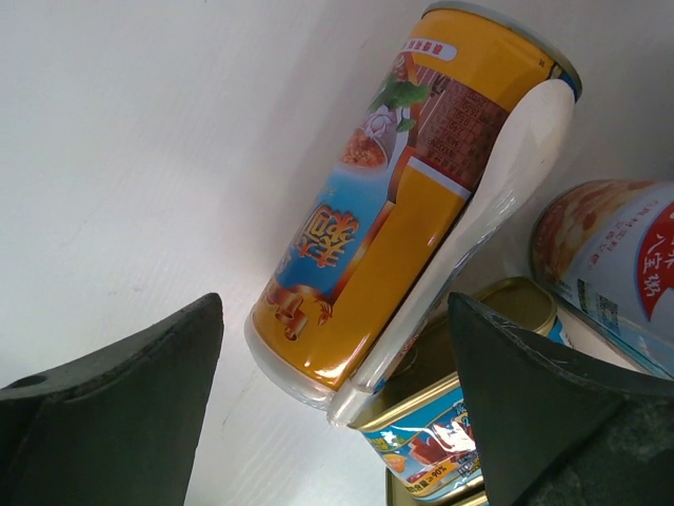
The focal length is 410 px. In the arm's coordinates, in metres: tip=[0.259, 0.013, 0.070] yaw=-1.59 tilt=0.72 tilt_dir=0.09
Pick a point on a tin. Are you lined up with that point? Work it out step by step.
Tin: pixel (405, 174)
Going straight down, the gripper lands at: (334, 304)
Gap right in the image: about 0.025 m
Gap up in the image: about 0.045 m
Image right, in the arm's axes = (cos(yaw), sin(yaw)) = (cos(-1.59), sin(-1.59)) = (-0.019, -1.000)
Image up, in the arm's axes = (-sin(yaw), cos(yaw)) = (1.000, -0.019)
Move = gap right * image right + gap up * image up = 0.025 * (-0.019, -1.000) + 0.045 * (1.000, -0.019) = (0.045, -0.026) m
Goal = tip + move = (0.259, 0.013) + (0.045, -0.026) = (0.304, -0.013) m
Length of the move = sqrt(0.045^2 + (-0.026)^2) = 0.052 m
Lined up (within 0.02 m)? 0.052 >= 0.02, so no
